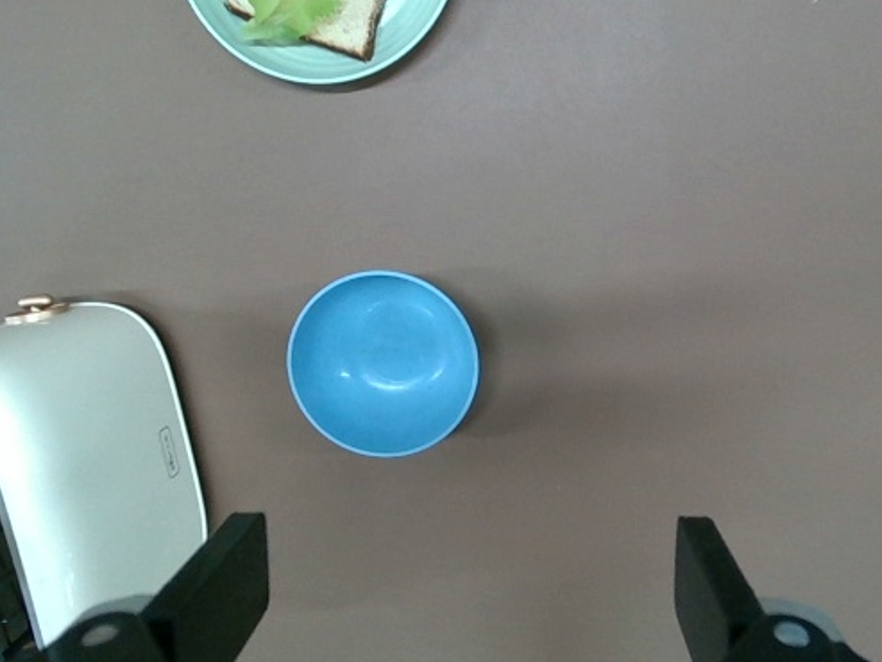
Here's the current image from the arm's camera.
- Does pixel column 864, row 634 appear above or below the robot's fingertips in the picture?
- below
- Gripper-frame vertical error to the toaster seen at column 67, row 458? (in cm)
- 7.1 centimetres down
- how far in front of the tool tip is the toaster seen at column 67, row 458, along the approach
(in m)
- 0.235 metres
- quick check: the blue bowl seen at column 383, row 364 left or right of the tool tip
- left
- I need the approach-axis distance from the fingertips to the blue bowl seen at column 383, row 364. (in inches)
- 14.1 inches
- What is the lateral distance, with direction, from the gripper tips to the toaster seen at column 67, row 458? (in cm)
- 25.7 centimetres left
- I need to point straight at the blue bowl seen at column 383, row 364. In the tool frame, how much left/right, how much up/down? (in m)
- 0.092 metres left, then 0.041 metres down
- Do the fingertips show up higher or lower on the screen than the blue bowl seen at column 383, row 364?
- lower
